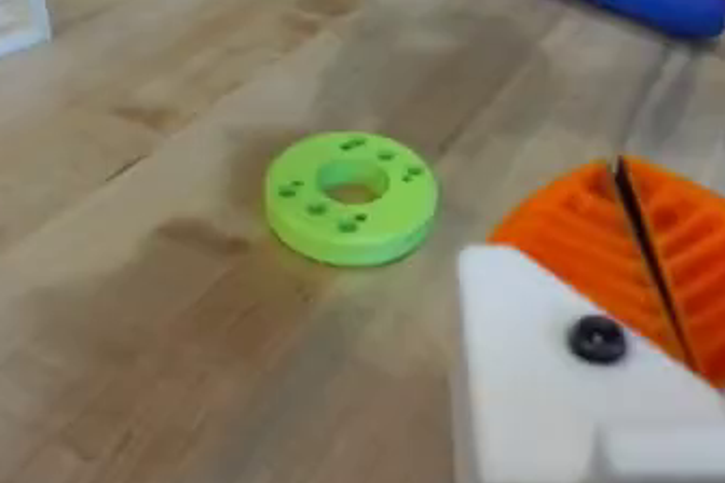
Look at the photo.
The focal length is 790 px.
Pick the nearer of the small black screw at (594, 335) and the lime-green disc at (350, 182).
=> small black screw
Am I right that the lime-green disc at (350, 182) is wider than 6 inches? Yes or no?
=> no
